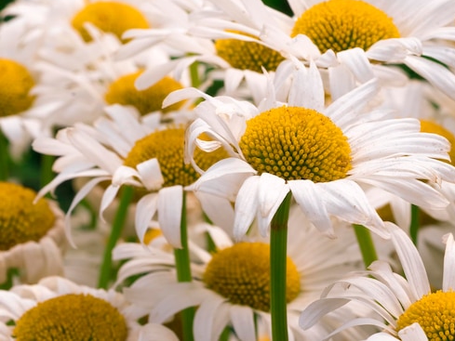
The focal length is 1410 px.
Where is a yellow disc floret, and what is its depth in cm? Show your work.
Pixel: (296, 145)
Opposite edges: (244, 134), (351, 157)
Size in the image = sqrt((351 - 244)^2 + (157 - 134)^2) = 109 px
True size: about 2.5 cm
Depth = focal length * true size / size in the image = 1410 * 2.5 / 109 = 32.3 cm
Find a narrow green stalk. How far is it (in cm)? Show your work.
Pixel: (114, 236)
Opposite edges: (100, 287), (128, 186)
Size in the image = sqrt((128 - 100)^2 + (287 - 186)^2) = 105 px
True size: about 3.0 cm
Depth = focal length * true size / size in the image = 1410 * 3.0 / 105 = 40.3 cm
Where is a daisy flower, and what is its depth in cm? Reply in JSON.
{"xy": [314, 154], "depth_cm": 32.5}
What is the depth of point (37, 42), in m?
0.489
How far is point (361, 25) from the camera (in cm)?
38.2
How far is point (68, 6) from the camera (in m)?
0.525
